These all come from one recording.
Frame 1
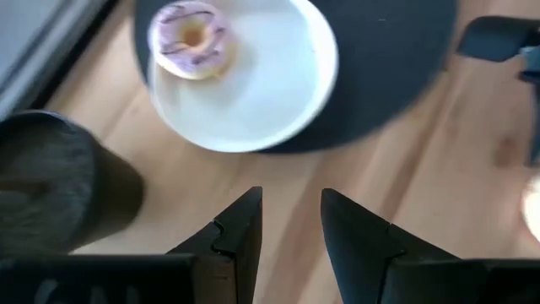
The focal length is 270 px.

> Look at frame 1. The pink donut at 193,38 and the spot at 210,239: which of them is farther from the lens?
pink donut at 193,38
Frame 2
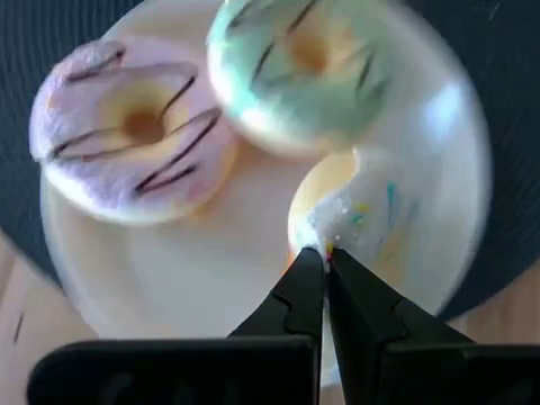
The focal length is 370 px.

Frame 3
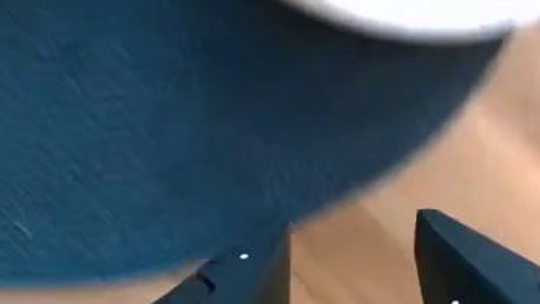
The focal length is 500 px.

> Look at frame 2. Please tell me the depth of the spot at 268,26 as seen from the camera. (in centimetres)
15.3
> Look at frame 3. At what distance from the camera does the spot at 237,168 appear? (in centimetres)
17.9
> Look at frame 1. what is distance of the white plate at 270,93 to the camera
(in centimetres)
28.9
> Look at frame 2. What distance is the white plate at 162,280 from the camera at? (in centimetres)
17.7
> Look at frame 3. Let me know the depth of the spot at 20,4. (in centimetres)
18.1
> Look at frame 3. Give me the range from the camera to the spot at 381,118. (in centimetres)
18.3
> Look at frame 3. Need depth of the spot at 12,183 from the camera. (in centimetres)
17.6
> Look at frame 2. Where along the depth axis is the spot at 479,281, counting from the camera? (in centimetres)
16.9
